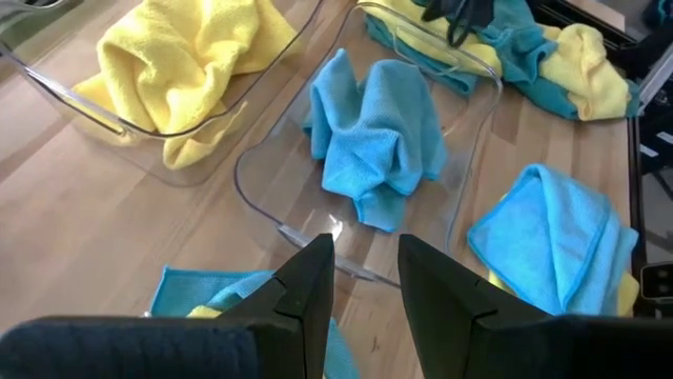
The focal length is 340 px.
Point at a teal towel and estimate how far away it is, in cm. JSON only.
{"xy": [459, 80], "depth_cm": 45.5}
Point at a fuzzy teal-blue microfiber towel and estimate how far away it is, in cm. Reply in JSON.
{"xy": [552, 242], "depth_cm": 33.0}
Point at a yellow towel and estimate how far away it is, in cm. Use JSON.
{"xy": [578, 67], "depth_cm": 49.2}
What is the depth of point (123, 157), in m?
0.316
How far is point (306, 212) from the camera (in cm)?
33.9
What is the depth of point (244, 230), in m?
0.316
